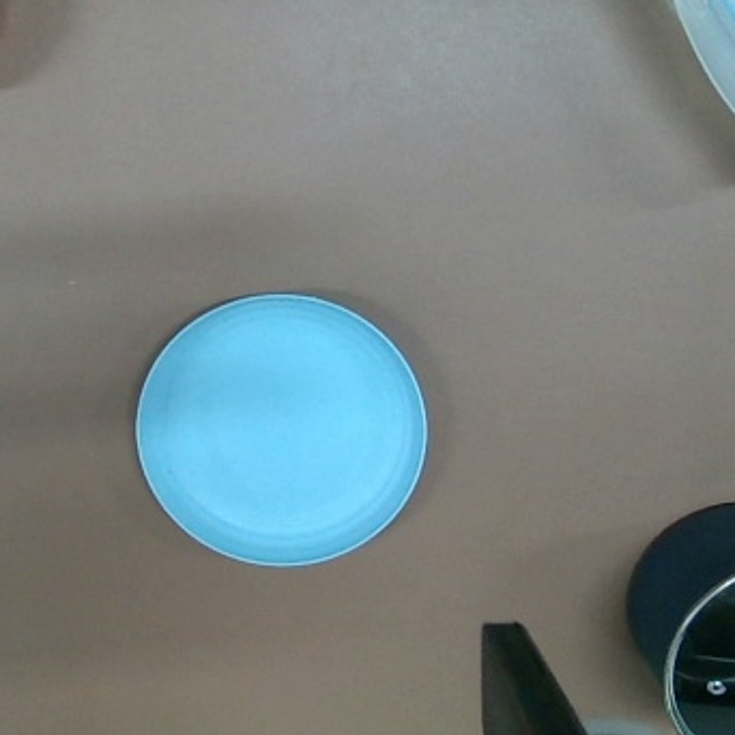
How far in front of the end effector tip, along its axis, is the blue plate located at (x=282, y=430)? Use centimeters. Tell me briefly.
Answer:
42.5 centimeters more.
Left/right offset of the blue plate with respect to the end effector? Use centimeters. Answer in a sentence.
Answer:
It comes to 0.6 centimeters to the right.
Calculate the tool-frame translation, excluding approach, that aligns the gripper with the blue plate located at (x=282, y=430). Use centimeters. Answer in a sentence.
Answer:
You'd move 0.6 centimeters to the right and 5.8 centimeters down.
